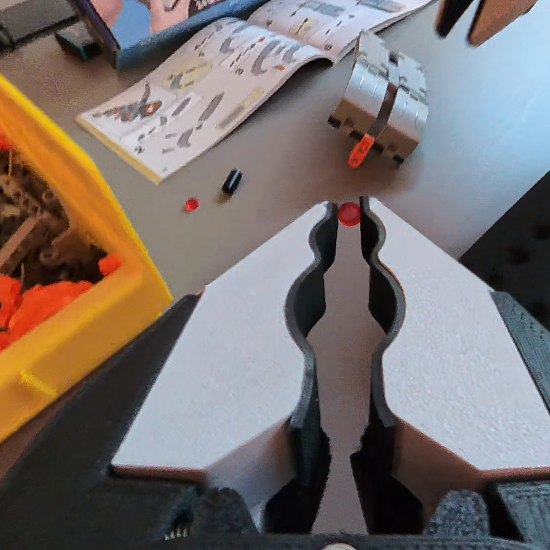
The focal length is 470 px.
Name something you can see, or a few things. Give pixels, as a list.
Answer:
- red stud (349, 214)

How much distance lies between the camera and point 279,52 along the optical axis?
14.81 inches

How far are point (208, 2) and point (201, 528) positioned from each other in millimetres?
439

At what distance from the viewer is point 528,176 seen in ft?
0.870

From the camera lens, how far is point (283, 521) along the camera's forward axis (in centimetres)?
19.6

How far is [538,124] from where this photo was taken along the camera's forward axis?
289mm

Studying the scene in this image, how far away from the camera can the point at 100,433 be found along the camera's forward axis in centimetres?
7.6

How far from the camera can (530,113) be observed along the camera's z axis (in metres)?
0.296

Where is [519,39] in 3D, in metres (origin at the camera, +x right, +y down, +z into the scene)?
(0.205, -0.196, 0.348)

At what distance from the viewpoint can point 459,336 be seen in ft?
0.267

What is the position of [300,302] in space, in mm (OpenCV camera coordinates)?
(7, 5, 99)

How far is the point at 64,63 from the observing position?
473 millimetres
